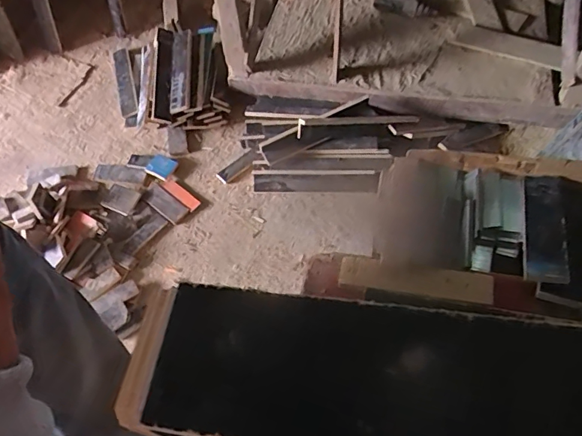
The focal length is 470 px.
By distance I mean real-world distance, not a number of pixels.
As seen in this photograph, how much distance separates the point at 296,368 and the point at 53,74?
2.11 meters

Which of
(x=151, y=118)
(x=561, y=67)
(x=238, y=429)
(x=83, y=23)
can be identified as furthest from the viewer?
(x=83, y=23)

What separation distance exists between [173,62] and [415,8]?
899 millimetres

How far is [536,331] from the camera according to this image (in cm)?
19.0

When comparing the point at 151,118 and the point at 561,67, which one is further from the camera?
the point at 151,118

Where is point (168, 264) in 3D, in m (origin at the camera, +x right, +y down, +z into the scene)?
(-0.383, 0.145, 1.464)

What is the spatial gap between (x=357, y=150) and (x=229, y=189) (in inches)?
17.19

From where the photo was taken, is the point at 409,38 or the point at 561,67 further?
the point at 409,38

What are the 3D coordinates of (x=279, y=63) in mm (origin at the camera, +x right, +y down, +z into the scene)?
(-42, -536, 1631)

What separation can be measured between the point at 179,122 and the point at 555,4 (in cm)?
135.0

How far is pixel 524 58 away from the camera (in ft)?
4.92

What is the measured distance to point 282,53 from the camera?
5.552 feet

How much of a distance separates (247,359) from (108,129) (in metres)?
1.75

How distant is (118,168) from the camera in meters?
1.64

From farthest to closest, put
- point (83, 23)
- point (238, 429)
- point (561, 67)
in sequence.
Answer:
point (83, 23) → point (561, 67) → point (238, 429)

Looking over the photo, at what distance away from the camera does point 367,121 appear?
1529 millimetres

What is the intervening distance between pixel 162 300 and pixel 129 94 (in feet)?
5.74

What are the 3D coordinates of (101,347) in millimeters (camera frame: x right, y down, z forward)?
(-261, 178, 641)

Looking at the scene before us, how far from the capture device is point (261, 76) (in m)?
1.64

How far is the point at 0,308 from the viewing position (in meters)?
0.30

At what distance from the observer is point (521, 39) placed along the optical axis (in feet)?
5.00

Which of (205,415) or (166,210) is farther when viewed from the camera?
(166,210)

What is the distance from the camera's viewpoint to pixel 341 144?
153.0 cm
